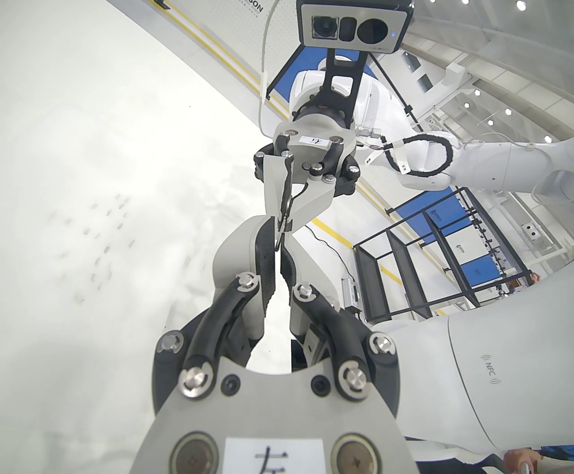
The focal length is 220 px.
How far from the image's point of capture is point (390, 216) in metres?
4.298

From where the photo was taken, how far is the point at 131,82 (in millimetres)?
326

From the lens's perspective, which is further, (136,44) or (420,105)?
(420,105)

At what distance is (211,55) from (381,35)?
2994 millimetres

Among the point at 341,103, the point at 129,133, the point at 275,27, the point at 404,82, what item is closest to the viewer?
the point at 341,103

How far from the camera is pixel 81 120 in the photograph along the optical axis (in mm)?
240

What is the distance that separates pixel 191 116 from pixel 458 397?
64.1 cm

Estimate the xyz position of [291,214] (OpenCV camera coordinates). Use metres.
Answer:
(0.008, -0.015, 0.141)

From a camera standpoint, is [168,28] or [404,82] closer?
[168,28]

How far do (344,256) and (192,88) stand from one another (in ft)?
6.459

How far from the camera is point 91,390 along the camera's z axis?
15.2 centimetres

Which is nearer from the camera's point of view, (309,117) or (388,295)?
(309,117)

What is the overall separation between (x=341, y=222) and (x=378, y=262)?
31.54 inches

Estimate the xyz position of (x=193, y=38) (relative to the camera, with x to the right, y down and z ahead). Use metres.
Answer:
(-0.921, -2.135, 2.169)

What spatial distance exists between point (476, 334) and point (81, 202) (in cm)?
55.4

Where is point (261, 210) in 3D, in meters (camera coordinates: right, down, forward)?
(-0.035, -0.053, 0.425)

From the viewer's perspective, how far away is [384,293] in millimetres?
2234

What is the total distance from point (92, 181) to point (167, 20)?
2875 mm

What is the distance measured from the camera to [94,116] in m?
0.253

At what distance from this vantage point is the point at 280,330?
0.323m

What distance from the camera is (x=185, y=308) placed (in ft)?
0.774

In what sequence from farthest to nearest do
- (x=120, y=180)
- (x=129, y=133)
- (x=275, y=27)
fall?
(x=275, y=27) > (x=129, y=133) > (x=120, y=180)

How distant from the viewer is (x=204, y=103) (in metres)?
0.456
